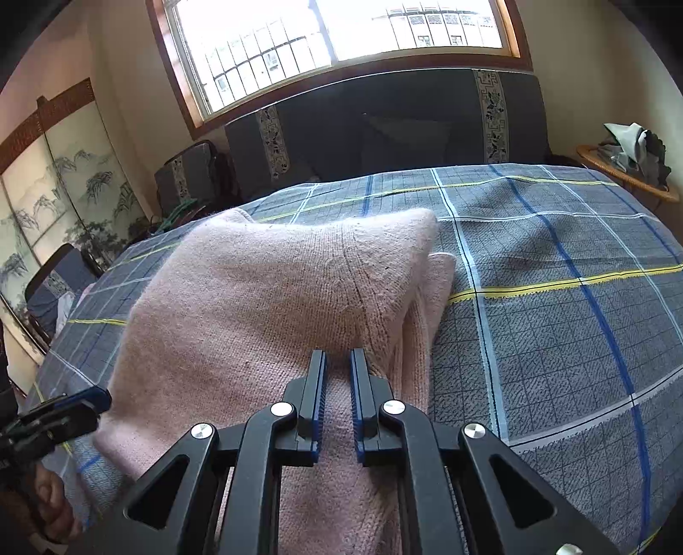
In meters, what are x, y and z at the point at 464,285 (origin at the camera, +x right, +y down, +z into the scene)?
(0.093, -0.004, 0.182)

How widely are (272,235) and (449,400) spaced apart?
0.499 feet

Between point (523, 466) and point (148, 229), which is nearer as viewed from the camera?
point (523, 466)

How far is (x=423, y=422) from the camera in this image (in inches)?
2.64

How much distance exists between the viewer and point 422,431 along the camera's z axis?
6.4 cm

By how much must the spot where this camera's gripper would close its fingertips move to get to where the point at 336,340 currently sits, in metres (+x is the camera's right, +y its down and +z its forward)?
(-0.003, -0.014, -0.011)

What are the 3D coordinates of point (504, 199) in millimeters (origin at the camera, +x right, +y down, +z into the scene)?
(201, -112, 263)

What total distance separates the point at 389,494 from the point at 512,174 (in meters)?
0.427

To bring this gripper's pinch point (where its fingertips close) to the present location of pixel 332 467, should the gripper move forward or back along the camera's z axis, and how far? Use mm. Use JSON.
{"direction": "back", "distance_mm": 38}

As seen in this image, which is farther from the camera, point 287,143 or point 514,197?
point 287,143

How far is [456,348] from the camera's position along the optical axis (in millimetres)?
150

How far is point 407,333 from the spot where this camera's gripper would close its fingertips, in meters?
0.036

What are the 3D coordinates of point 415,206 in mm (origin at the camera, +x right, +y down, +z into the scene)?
(91, -101, 296)

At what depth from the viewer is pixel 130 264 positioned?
1.690 ft

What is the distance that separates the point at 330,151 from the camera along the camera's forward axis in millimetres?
1070

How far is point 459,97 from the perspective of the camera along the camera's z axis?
768 millimetres

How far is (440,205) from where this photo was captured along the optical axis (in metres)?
0.288

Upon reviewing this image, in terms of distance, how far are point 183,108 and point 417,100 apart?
1.441 m

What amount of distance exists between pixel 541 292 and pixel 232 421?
0.217 meters

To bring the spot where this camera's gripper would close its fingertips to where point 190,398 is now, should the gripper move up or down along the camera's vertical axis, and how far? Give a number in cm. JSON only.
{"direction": "down", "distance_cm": 2.0}

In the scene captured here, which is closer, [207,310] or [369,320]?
[369,320]

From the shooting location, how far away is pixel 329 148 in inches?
41.83

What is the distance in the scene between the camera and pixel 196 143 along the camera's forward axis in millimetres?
1300

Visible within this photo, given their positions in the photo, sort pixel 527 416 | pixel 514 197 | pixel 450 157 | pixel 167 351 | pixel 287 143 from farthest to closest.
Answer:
pixel 287 143 > pixel 450 157 > pixel 514 197 > pixel 167 351 > pixel 527 416

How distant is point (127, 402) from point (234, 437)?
12.0 centimetres

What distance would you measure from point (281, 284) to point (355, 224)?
0.206 feet

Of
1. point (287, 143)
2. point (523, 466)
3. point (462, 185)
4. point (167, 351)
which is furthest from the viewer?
point (287, 143)
